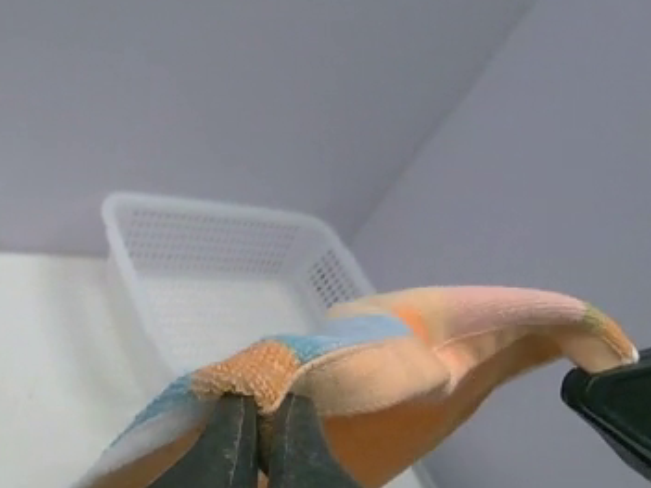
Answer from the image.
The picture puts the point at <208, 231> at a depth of 92cm.
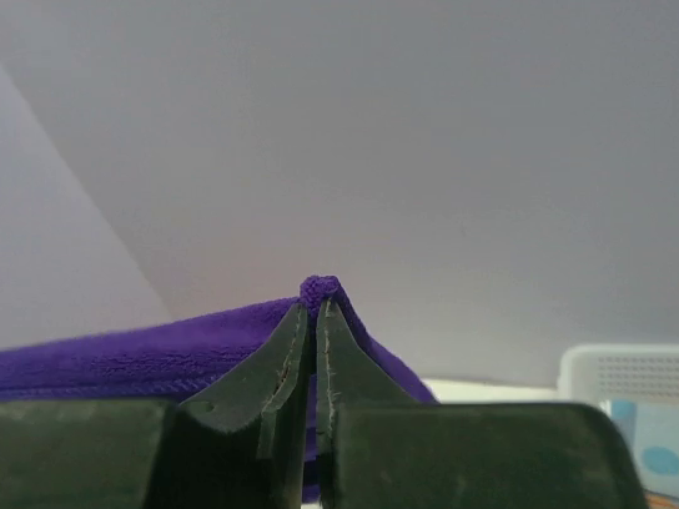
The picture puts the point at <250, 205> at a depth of 79cm.
